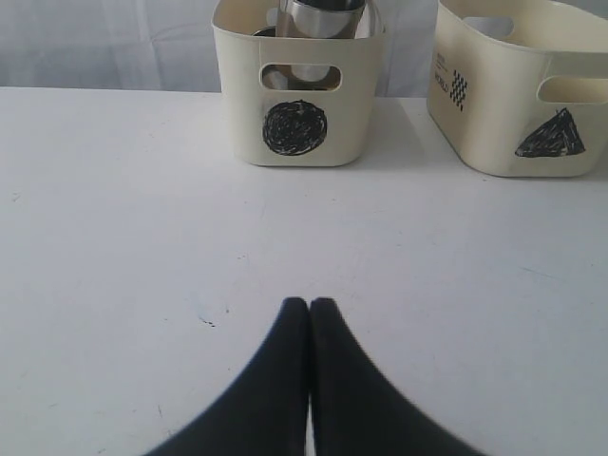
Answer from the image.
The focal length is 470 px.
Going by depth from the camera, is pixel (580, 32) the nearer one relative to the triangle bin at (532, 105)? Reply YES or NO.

NO.

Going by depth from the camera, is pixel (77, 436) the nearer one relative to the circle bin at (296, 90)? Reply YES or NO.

YES.

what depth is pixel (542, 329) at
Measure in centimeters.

Around 34.0 centimeters.

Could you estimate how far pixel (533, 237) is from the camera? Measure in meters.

Around 0.432 meters.

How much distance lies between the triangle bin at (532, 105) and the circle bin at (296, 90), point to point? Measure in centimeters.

Around 22.6 centimeters.

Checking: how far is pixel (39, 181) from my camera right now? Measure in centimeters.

Around 47.9 centimeters.

